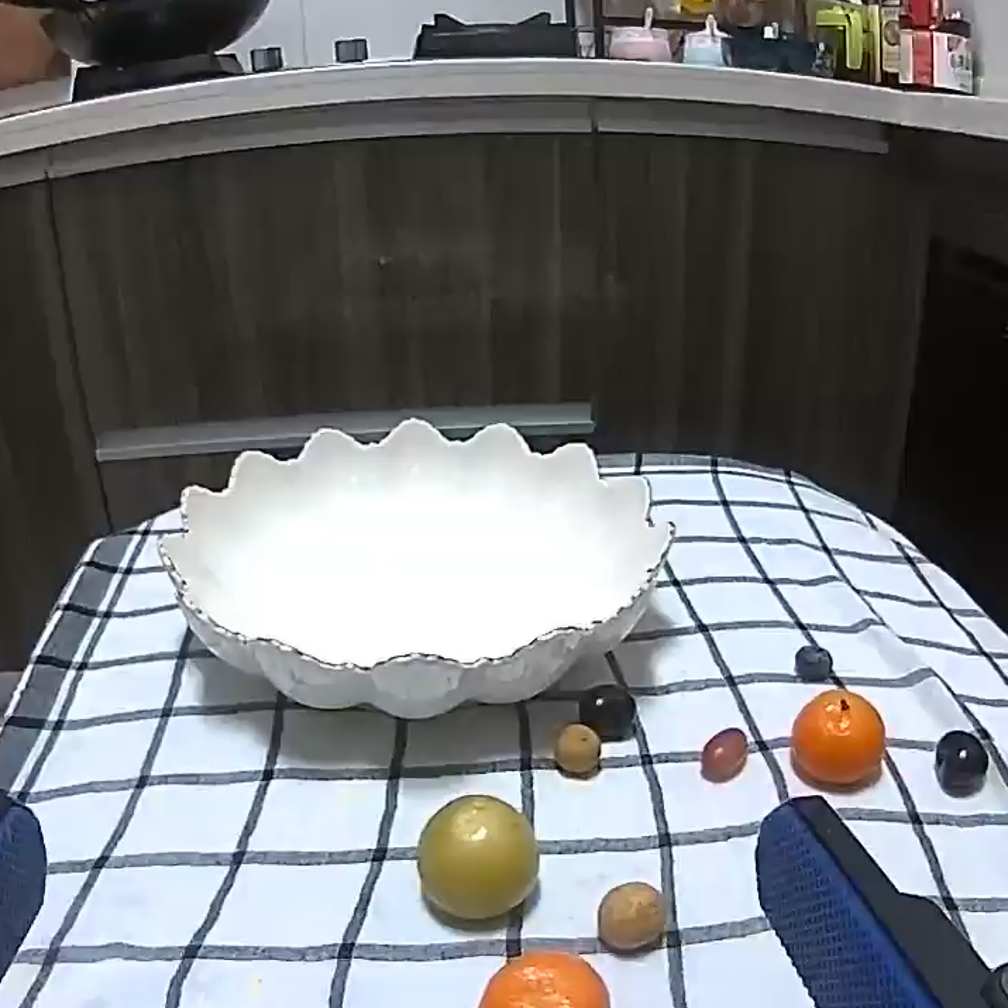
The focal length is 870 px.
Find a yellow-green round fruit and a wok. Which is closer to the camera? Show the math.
Yellow-green round fruit: at (477, 846), depth: about 30.8 cm
Wok: at (179, 20), depth: about 92.9 cm
Comparison: 30.8 < 92.9
Closer: yellow-green round fruit
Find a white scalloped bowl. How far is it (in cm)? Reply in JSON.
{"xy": [413, 573], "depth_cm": 55.3}
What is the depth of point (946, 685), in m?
0.388
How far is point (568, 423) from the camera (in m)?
0.973
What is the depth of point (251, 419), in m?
0.979
